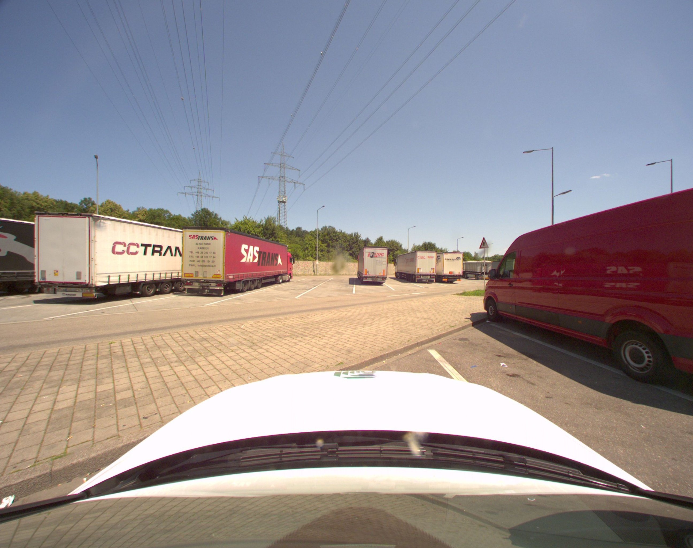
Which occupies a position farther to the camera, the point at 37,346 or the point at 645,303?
the point at 37,346

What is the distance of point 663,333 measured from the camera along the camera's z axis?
330 cm

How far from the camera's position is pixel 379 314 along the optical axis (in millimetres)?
8515

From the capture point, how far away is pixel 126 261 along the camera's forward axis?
13.1 meters

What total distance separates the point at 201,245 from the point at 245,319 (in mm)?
9176

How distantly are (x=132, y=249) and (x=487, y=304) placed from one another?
1672 centimetres

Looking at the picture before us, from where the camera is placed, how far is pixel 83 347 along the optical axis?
4.72 m

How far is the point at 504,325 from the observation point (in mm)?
7331

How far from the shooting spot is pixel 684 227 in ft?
10.3

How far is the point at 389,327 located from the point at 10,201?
121959 mm

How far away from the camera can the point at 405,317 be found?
319 inches

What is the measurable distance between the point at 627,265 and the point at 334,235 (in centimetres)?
5494

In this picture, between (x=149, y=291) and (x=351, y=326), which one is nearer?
(x=351, y=326)

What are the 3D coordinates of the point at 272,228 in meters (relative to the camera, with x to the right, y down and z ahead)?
(-13.91, -7.60, 45.49)

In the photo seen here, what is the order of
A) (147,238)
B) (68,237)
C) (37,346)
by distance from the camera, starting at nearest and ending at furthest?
1. (37,346)
2. (68,237)
3. (147,238)

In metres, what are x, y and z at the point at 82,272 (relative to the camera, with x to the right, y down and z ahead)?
(-11.89, 0.02, 11.45)

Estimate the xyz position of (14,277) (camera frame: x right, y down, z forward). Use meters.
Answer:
(-17.76, 0.28, 13.68)

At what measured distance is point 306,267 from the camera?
1872 inches

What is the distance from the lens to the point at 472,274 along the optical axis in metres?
48.1

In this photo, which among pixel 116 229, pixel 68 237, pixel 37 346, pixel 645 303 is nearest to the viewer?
pixel 645 303

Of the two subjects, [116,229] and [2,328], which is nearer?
[2,328]

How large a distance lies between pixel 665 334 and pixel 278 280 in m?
25.2

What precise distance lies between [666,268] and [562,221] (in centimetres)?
224
